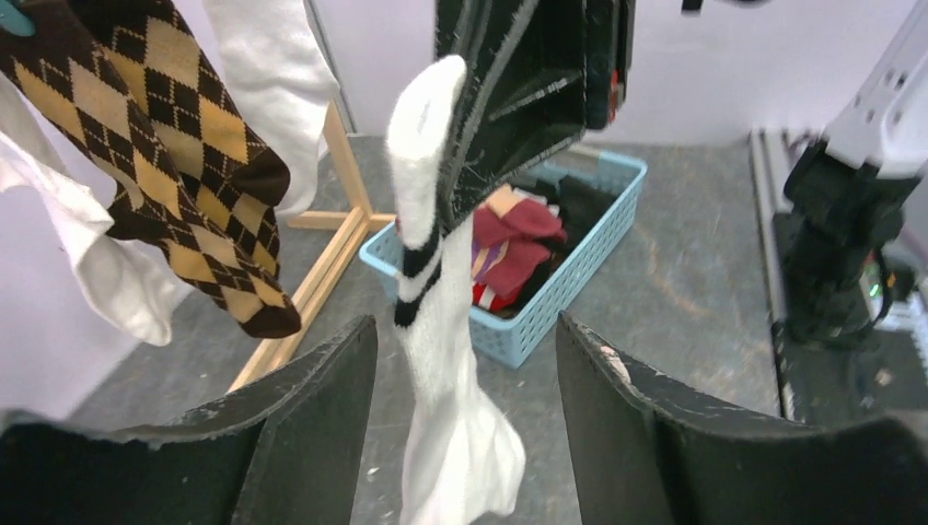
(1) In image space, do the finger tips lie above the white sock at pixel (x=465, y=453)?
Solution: Yes.
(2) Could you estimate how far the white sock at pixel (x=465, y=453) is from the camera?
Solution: Looks like 18.5 centimetres.
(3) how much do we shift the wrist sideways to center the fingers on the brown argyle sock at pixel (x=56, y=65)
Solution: My estimate is 24.5 centimetres left.
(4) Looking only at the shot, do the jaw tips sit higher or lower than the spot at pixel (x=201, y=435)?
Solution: In the shot, the jaw tips appear higher than the spot at pixel (x=201, y=435).
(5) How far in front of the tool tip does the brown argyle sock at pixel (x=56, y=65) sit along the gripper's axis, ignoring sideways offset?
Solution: Close to 19.1 centimetres.
